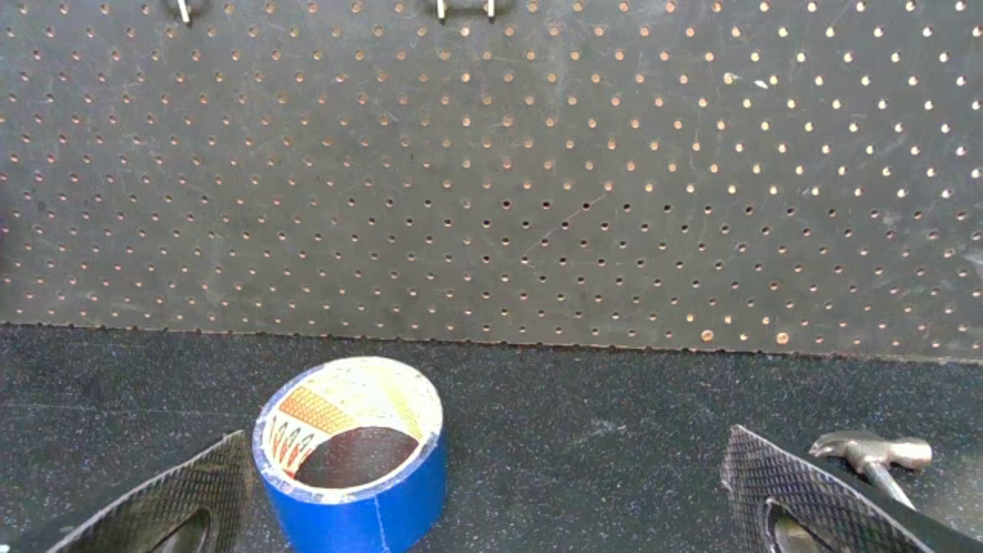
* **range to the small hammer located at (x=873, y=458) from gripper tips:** 10.6 inches.
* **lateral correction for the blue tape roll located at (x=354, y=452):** Left.
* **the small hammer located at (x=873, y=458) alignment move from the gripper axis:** 7.9 inches to the right, 5.3 inches down.
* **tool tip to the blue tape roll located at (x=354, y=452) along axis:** 5.1 inches.
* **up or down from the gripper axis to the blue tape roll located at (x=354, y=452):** Down.
